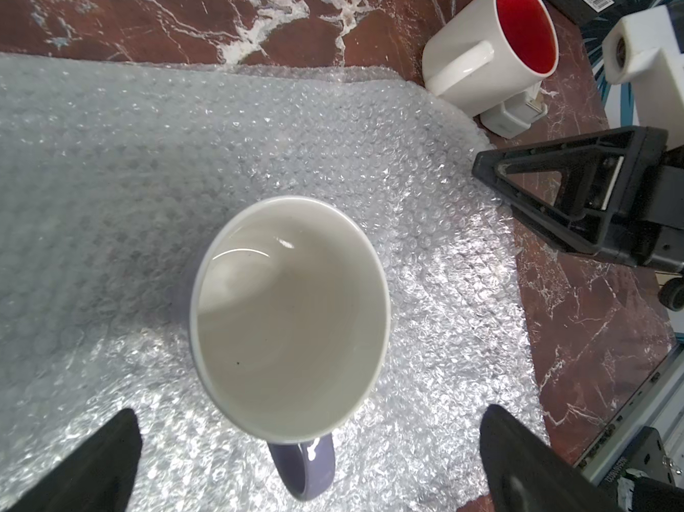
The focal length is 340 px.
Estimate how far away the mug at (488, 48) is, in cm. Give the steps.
Physical size: about 8.2 cm
Edge pixels: (458, 12), (523, 90)
Apparent size = sqrt((523 - 458)^2 + (90 - 12)^2) = 102 px
Depth = focal length * physical size / apparent size = 340 * 8.2 / 102 = 27.3 cm
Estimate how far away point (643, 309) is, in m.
0.46
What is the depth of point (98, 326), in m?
0.18
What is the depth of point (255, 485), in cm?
19.5
